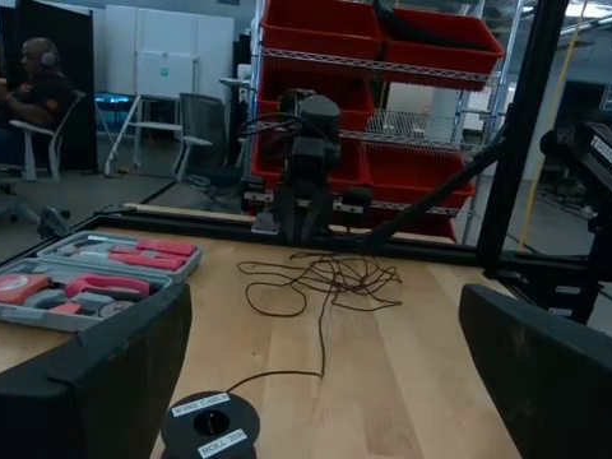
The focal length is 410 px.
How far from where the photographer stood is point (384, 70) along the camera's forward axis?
1853 millimetres

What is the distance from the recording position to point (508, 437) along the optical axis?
353mm

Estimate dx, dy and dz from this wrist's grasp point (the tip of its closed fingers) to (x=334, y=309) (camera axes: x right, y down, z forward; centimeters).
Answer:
(3.0, 8.5, 43.6)

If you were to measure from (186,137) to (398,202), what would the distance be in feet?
6.13

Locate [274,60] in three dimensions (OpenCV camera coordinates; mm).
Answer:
(-143, -764, 1868)

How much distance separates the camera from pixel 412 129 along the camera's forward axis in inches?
89.11

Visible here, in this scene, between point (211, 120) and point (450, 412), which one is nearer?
point (450, 412)

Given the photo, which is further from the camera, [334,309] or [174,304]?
[334,309]

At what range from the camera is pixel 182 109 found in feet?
10.84

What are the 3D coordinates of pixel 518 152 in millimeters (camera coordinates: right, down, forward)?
(358, -130, 706)

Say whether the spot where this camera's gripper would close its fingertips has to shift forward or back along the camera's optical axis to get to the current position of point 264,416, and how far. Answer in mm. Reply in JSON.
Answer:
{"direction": "forward", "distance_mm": 234}

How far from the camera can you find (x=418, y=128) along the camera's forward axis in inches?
90.41

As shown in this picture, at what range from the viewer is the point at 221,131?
324.7 cm

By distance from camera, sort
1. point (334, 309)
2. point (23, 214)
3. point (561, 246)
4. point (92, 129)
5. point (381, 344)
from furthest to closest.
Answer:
point (92, 129)
point (561, 246)
point (23, 214)
point (334, 309)
point (381, 344)

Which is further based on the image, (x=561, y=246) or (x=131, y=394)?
(x=561, y=246)

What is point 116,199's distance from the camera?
325.2 cm

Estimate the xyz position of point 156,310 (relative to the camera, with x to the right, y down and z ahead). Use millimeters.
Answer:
(-32, 17, 87)

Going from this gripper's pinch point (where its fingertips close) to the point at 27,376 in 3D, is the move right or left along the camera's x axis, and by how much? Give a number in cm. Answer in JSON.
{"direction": "left", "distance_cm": 4.9}

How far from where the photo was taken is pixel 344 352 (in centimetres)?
45.1

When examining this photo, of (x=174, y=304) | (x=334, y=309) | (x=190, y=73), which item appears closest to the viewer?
(x=174, y=304)

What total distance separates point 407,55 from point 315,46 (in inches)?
15.68

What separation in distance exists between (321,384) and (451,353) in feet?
0.57

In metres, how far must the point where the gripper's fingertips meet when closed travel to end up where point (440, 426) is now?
0.31

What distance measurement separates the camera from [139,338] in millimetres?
77

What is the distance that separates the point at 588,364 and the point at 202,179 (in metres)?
3.20

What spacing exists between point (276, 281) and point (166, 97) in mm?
4296

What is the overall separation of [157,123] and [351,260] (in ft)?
14.33
